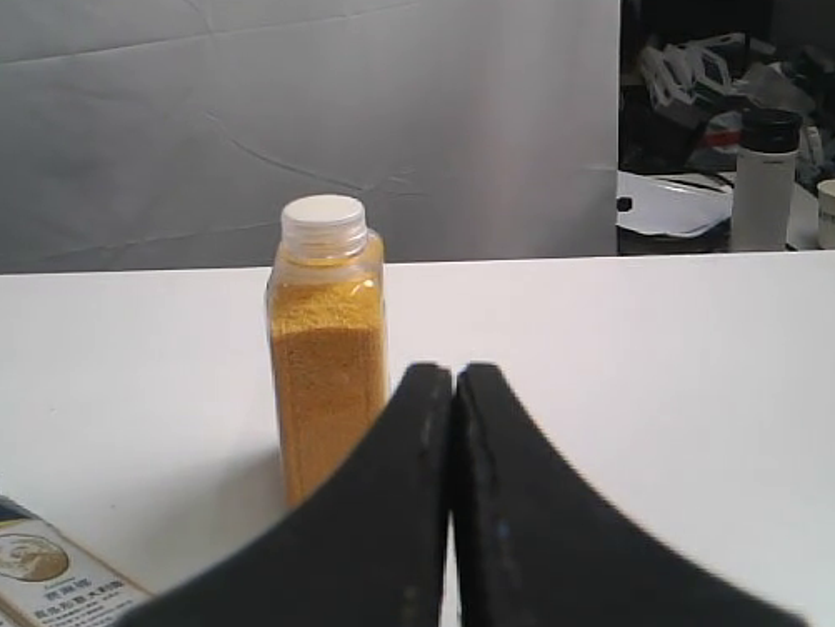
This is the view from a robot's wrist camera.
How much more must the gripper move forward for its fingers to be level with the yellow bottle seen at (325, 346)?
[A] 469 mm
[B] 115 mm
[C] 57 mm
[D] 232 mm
D
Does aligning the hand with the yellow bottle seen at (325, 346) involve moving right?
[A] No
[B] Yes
A
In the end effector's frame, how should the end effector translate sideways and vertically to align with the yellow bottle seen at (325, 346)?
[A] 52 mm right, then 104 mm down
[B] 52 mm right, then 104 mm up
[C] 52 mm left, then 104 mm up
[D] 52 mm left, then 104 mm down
D
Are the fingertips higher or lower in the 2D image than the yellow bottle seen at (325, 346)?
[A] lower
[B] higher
A
